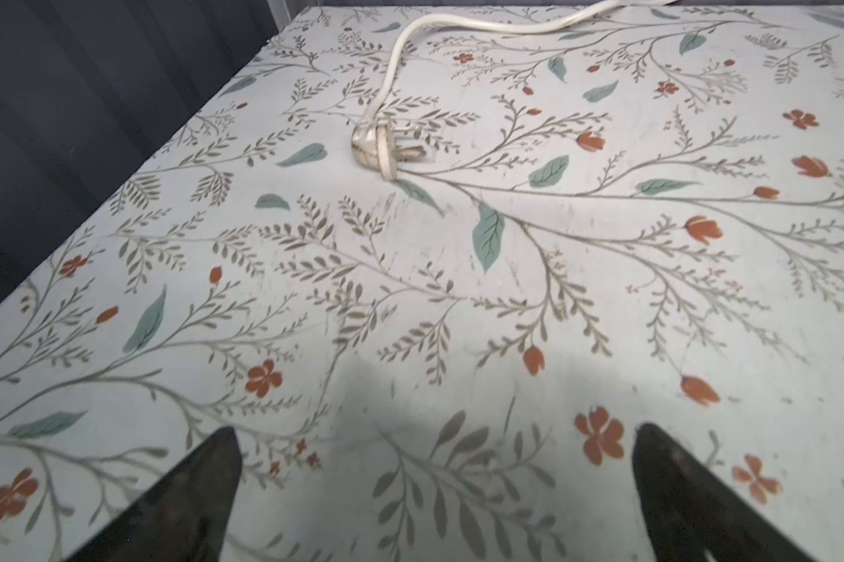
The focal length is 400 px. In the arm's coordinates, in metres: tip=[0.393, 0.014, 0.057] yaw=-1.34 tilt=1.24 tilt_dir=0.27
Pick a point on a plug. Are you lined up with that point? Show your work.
Plug: pixel (384, 148)
Where the gripper would land if lowered straight down: (449, 499)
Offset right in the image ≈ -0.026 m
Offset up in the image ≈ 0.139 m
Image right, in the arm's axes = (cos(yaw), sin(yaw)) = (cos(-1.34), sin(-1.34)) = (0.229, -0.973)
Image up, in the arm's axes = (-sin(yaw), cos(yaw)) = (0.973, 0.229)
Move = offset right × image right + offset up × image up = -0.026 × (0.229, -0.973) + 0.139 × (0.973, 0.229) = (0.129, 0.057) m
New position = tip + move = (0.393, 0.014) + (0.129, 0.057) = (0.522, 0.071) m
Distance to move = √(0.129² + 0.057²) = 0.141 m
Lined up (within 0.02 m)? 0.141 ≥ 0.02, so no
